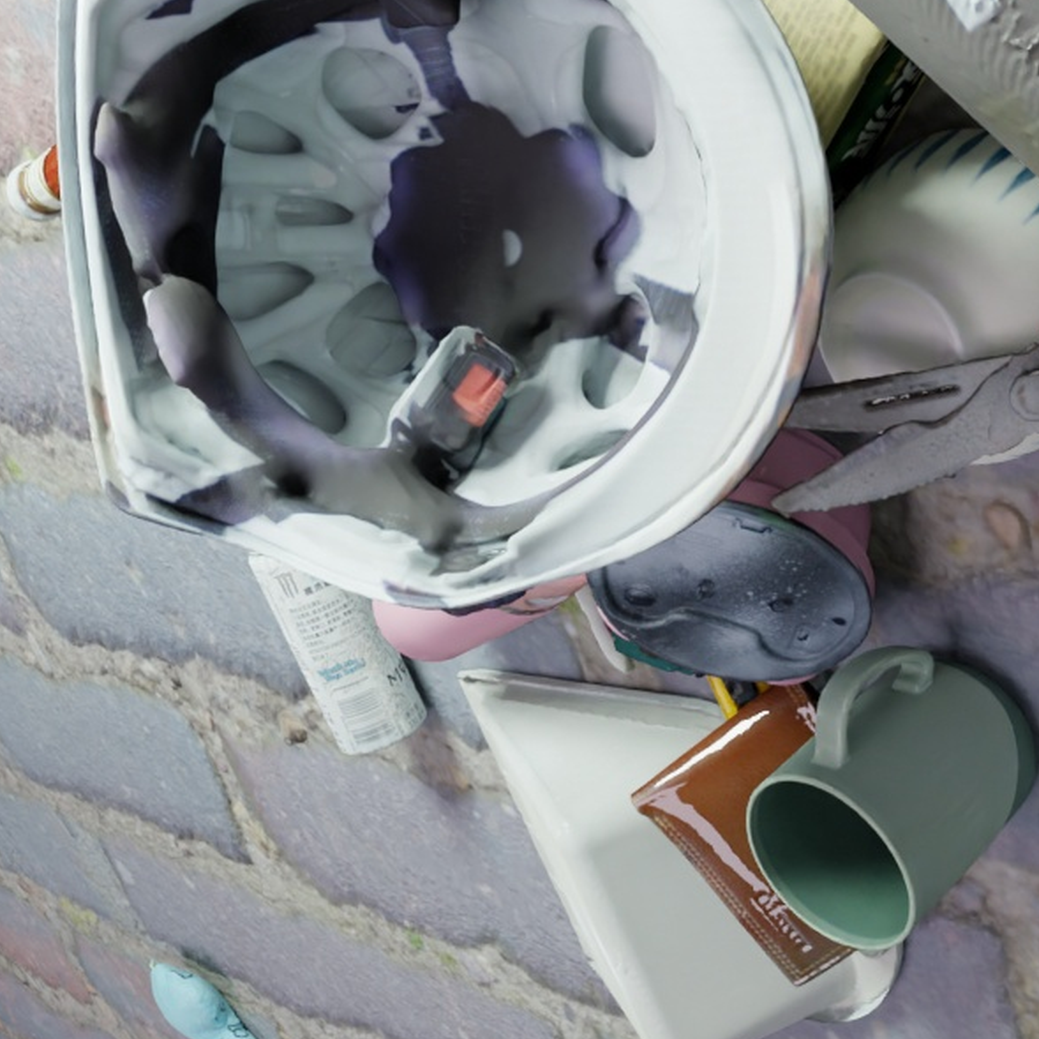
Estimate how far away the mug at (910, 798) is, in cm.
66.4
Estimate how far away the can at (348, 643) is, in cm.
97.9
